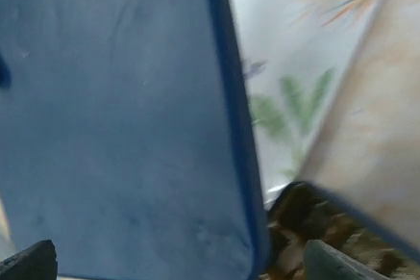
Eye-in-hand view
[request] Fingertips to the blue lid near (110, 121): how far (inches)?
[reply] 3.1
